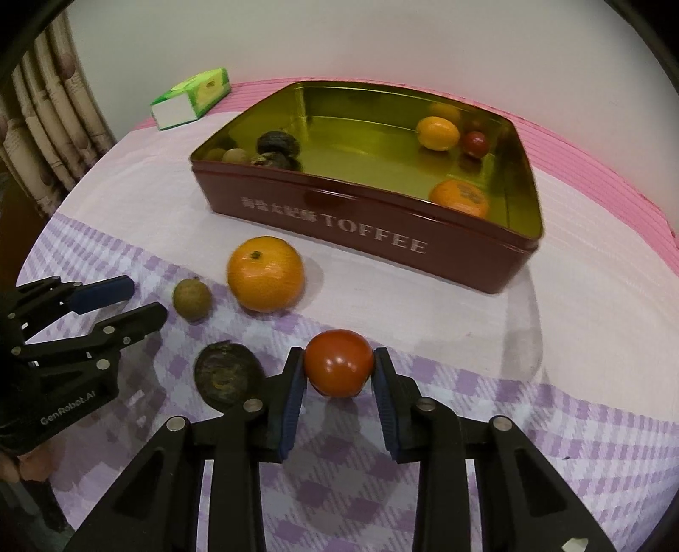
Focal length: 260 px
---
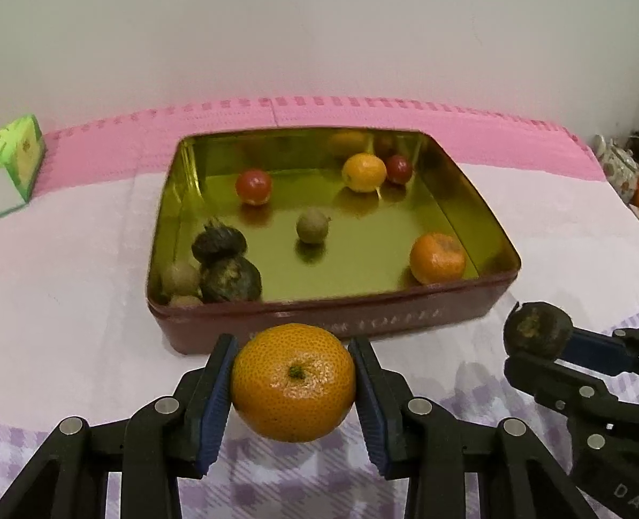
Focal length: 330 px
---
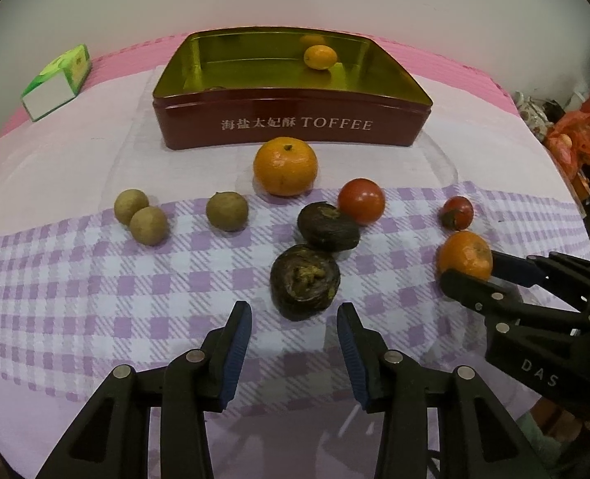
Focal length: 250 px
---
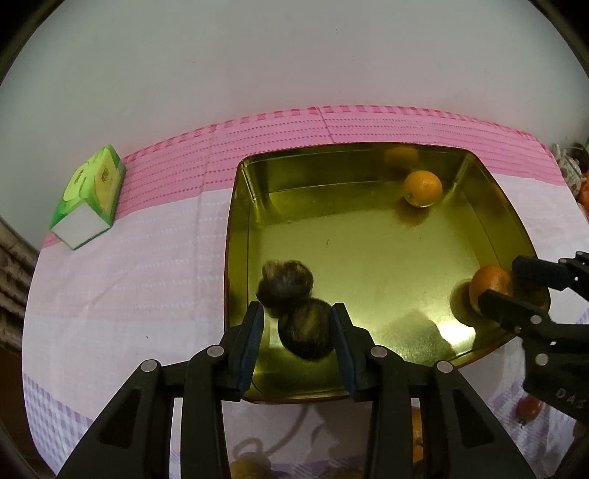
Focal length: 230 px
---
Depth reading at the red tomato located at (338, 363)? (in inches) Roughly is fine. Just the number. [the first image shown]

4

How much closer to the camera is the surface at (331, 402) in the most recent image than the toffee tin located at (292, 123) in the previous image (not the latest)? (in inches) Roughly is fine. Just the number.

2

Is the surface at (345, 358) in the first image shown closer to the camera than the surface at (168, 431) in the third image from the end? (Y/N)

N

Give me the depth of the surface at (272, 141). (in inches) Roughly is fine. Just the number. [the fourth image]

10

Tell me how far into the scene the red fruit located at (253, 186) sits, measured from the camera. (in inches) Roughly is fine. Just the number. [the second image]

10

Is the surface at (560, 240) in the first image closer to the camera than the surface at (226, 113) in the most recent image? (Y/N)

Y

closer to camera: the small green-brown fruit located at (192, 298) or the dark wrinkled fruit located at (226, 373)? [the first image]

dark wrinkled fruit

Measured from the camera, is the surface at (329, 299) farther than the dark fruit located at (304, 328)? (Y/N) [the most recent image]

Y

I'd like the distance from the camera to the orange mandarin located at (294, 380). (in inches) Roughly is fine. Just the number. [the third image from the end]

4

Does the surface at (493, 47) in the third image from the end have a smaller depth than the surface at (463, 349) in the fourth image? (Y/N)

N

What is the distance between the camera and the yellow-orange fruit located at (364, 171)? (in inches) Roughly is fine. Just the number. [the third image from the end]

11

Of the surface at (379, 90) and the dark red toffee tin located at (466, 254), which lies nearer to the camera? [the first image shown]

dark red toffee tin located at (466, 254)

